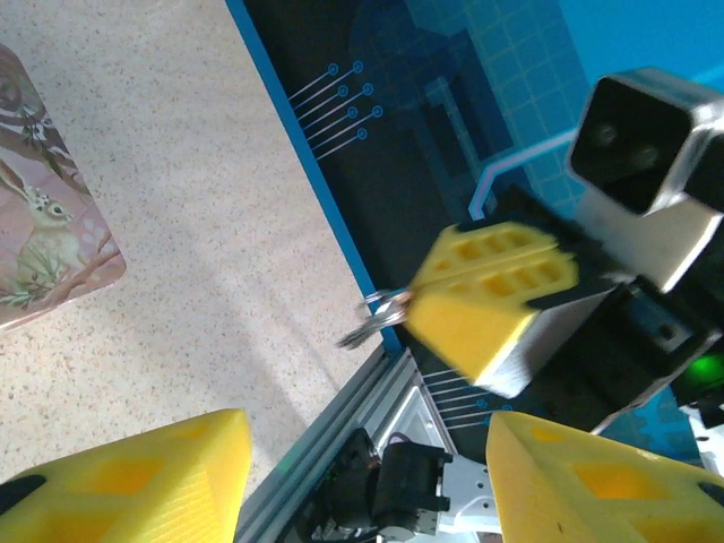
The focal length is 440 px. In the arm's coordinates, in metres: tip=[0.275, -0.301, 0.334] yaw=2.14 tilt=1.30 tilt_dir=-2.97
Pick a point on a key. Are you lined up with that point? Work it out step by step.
Key: at (393, 302)
Where the gripper would land if it went straight down: left of the image
Offset right in the image: about 0.029 m
Offset up in the image: about 0.051 m
Image right, in the arm's axes = (cos(yaw), sin(yaw)) = (cos(2.14), sin(2.14)) = (-0.539, 0.842)
Image up, in the arm's axes = (-sin(yaw), cos(yaw)) = (-0.842, -0.539)
Move = offset right * image right + offset up * image up = 0.029 * (-0.539, 0.842) + 0.051 * (-0.842, -0.539) = (-0.059, -0.003) m
Target = tip + move = (0.275, -0.301) + (-0.059, -0.003) = (0.216, -0.304) m
Distance to move = sqrt((-0.059)^2 + (-0.003)^2) = 0.059 m
Lined up (within 0.02 m)? 0.059 >= 0.02, so no
